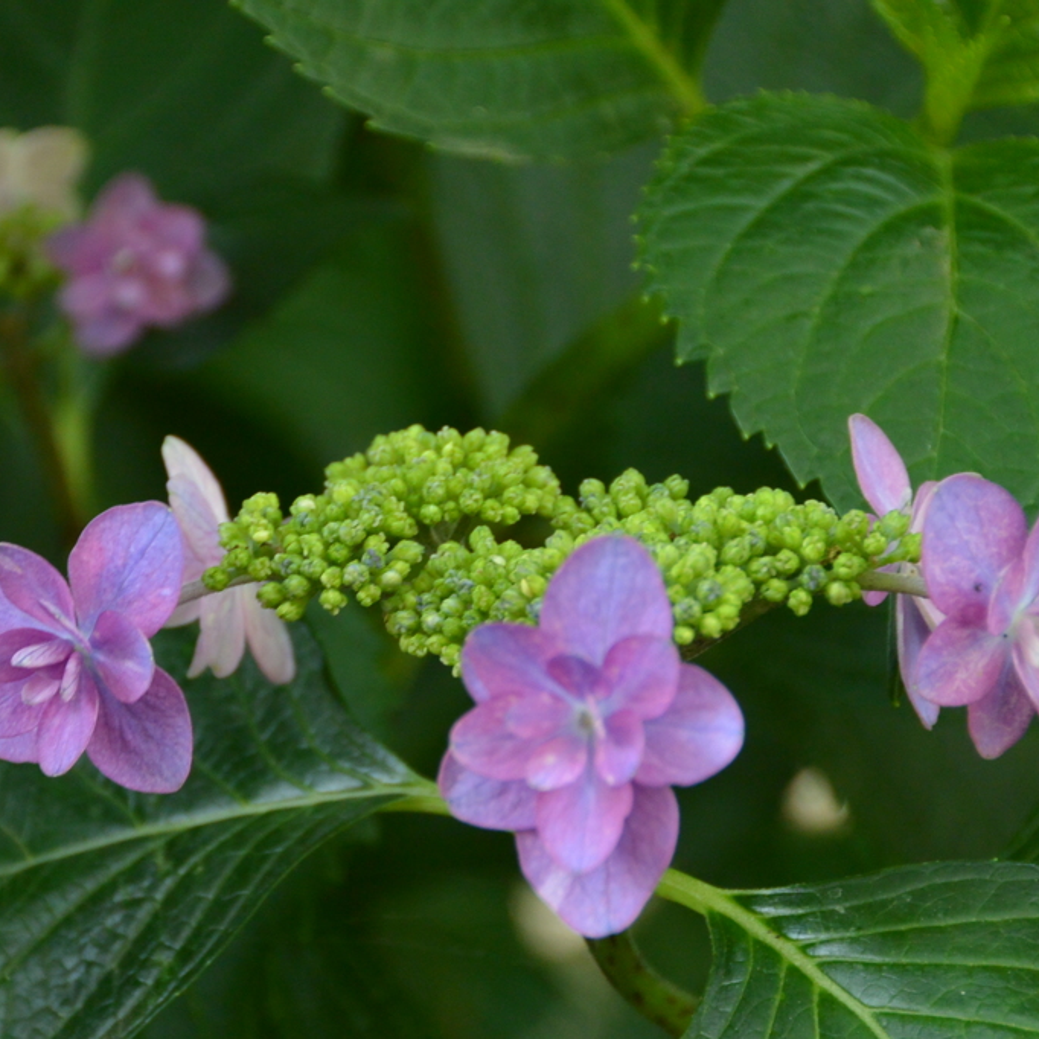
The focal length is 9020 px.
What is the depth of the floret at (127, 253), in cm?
150.0
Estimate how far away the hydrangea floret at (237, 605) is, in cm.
136.0
